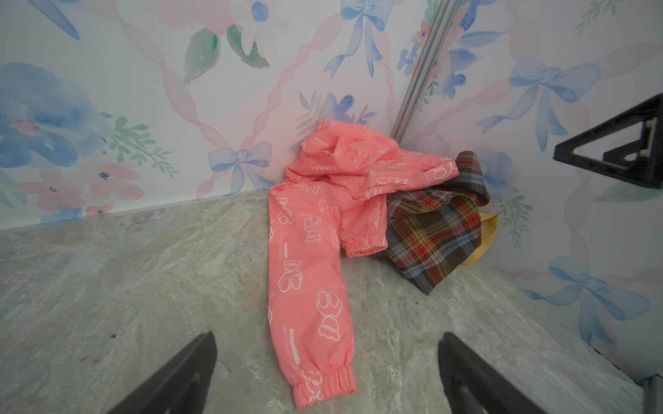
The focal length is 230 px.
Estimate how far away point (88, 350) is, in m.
0.266
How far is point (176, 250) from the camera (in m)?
0.392
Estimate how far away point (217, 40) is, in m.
0.391
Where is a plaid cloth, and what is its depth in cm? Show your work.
Location: (433, 219)
Edges: (391, 260), (482, 175)
Size in pixels = sqrt((482 - 391)**2 + (260 - 175)**2) = 125 px
Physical size ~ 24.0 cm
Distance = focal length * physical size / size in pixels = 230 * 24.0 / 125 = 44.2 cm
